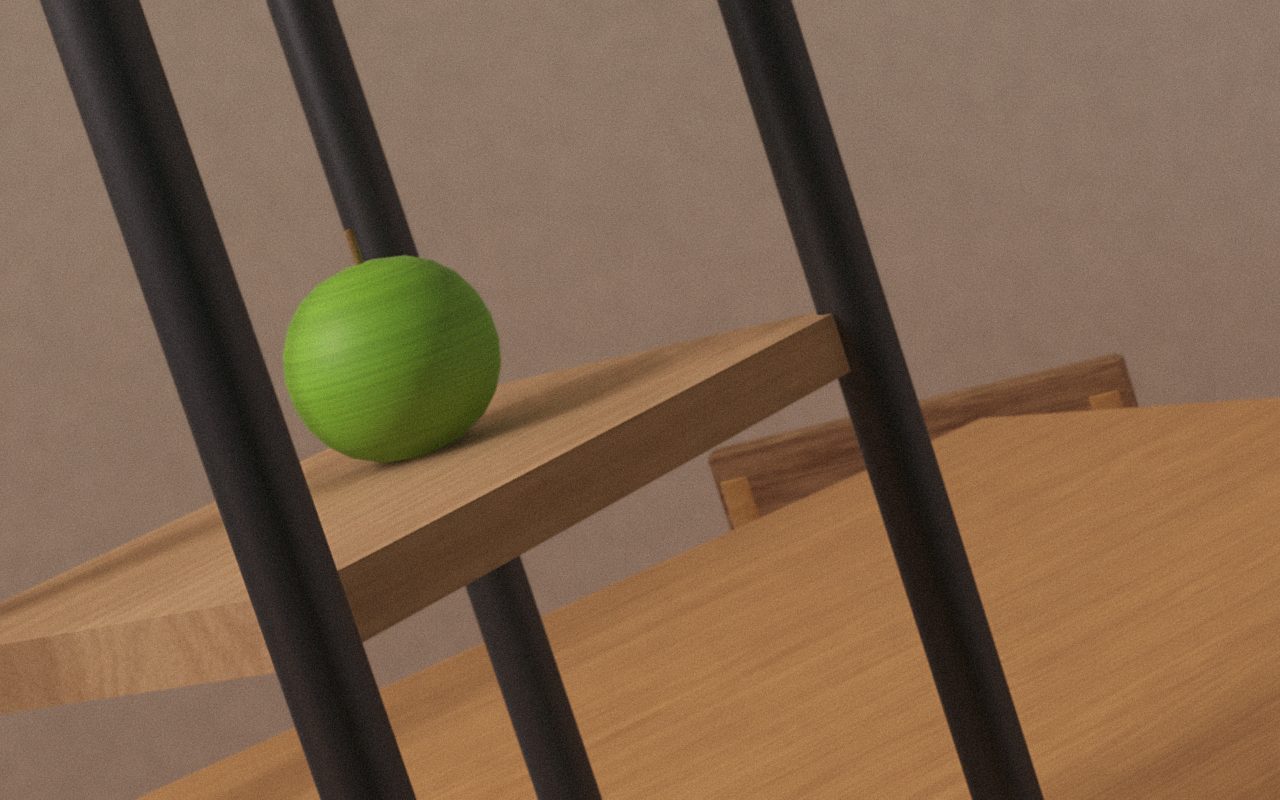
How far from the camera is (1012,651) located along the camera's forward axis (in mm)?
1321

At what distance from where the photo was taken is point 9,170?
3898mm

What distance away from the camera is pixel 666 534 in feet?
13.794

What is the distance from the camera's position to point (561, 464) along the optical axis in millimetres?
716

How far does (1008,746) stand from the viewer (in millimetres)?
834

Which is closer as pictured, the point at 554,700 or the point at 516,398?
the point at 516,398

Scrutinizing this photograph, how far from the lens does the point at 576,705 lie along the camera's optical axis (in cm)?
149.6

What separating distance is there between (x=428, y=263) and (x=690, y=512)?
3.431 meters

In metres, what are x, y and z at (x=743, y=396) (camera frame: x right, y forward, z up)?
(0.028, 0.779, 0.001)

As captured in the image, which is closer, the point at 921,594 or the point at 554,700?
the point at 921,594

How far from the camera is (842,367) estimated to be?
2.681ft

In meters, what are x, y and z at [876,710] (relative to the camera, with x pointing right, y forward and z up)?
(0.108, 1.297, -0.142)

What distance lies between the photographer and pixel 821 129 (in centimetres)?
81.1

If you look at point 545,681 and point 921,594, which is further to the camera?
point 545,681

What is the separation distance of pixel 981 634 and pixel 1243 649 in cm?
40.6

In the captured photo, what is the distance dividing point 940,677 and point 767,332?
114 mm

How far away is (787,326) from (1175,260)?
3.717 m

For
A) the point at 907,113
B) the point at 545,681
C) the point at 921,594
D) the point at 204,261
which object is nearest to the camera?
the point at 204,261

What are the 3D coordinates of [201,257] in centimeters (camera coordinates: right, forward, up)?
(-9.6, 62.1, 3.1)

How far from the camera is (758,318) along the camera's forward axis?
423.8 centimetres

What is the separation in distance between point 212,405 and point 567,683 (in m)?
0.944

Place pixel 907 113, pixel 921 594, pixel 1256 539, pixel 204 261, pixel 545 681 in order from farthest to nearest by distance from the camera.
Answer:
pixel 907 113 > pixel 1256 539 > pixel 545 681 > pixel 921 594 > pixel 204 261

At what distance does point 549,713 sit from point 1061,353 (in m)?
3.526
